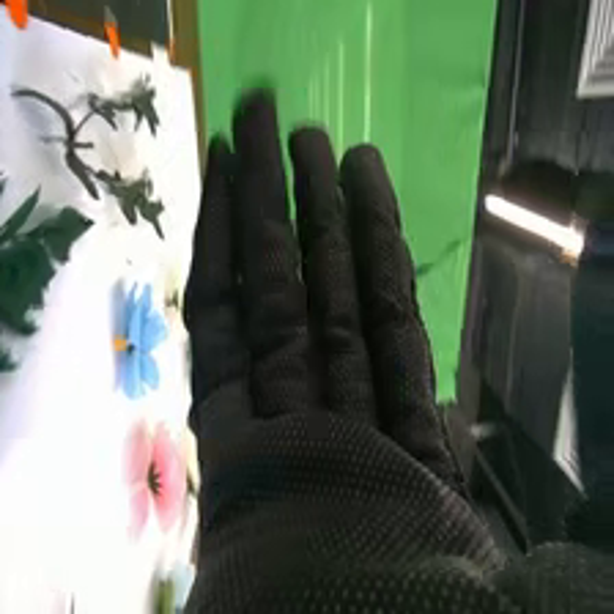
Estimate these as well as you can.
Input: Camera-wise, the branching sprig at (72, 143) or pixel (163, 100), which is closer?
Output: The branching sprig at (72, 143)
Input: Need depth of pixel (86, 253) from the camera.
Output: 7.7 inches
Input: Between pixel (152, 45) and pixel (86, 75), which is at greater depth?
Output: Pixel (152, 45)
